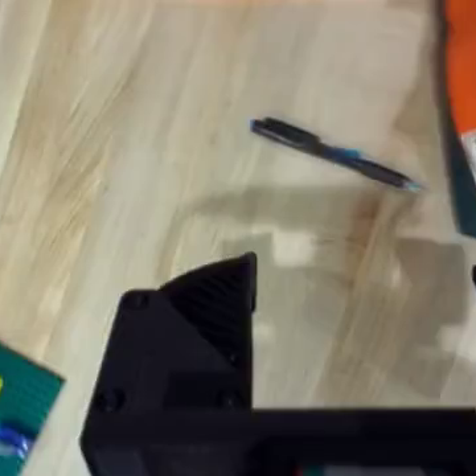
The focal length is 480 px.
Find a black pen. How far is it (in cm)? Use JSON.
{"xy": [270, 127], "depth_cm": 38.5}
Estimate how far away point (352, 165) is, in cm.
37.8
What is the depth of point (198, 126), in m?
0.401
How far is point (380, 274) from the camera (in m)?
0.381
